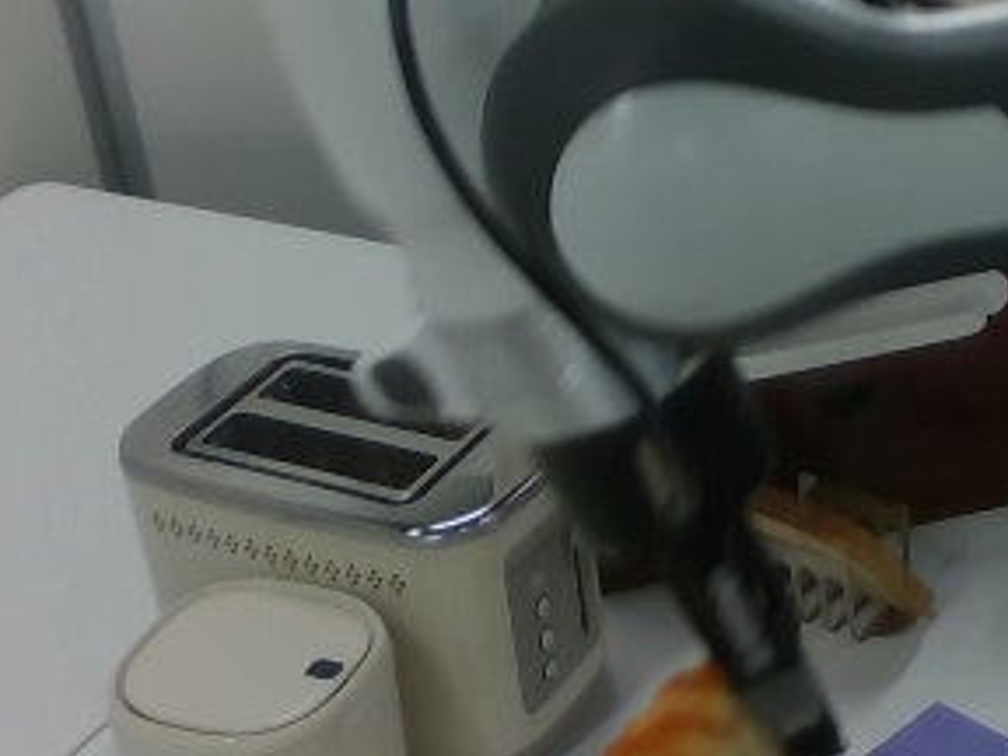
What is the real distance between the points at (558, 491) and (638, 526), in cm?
2.9
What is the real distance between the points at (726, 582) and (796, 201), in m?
0.22
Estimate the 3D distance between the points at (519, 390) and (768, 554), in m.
0.12
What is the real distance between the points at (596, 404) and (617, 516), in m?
0.05
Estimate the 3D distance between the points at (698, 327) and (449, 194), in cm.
11.5
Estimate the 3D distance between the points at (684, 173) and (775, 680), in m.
0.24
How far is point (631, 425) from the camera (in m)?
0.69
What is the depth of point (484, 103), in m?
0.59
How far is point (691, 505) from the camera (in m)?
0.68
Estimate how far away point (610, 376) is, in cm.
64.1
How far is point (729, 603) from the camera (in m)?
0.69
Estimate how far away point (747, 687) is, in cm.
68.3
